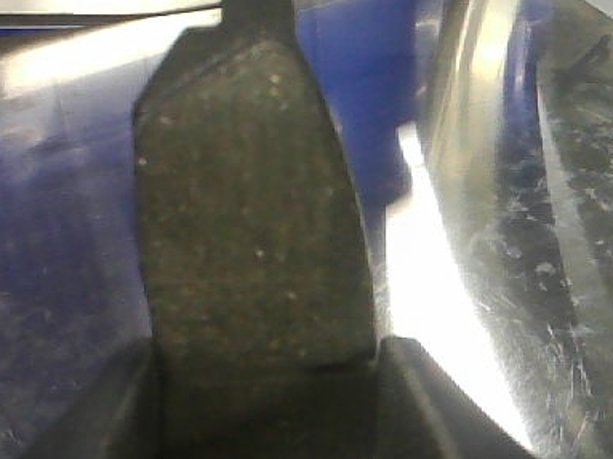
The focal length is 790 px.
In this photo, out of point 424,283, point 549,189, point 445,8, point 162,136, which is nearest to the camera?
point 162,136

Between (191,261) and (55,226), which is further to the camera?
(55,226)

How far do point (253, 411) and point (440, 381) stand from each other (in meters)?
0.028

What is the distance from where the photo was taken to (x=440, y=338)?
421 mm

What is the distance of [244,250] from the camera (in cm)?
10.8

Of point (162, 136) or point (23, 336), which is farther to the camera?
point (23, 336)

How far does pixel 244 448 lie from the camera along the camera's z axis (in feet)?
0.382

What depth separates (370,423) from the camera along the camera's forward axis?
11.8cm

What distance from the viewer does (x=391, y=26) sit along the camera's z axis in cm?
68.5

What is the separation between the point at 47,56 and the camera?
588 mm

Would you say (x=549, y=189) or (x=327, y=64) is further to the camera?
(x=327, y=64)

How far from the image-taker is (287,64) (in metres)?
0.102

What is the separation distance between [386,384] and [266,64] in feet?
0.153

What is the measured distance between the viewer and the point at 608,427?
39.2 cm

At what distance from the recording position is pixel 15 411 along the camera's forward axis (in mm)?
360

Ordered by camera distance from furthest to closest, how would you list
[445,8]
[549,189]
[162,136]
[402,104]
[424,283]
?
1. [445,8]
2. [402,104]
3. [549,189]
4. [424,283]
5. [162,136]

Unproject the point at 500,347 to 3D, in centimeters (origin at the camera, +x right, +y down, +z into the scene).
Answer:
(10.0, 6.1, 42.1)

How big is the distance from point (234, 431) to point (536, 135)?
507mm

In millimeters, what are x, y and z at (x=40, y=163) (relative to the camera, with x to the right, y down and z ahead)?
(-168, -41, 493)

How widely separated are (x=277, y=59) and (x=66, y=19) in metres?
0.577

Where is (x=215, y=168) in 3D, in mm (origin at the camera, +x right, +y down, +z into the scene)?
(-12, -8, 104)

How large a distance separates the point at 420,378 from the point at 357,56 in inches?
22.02

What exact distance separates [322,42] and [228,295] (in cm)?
56.7
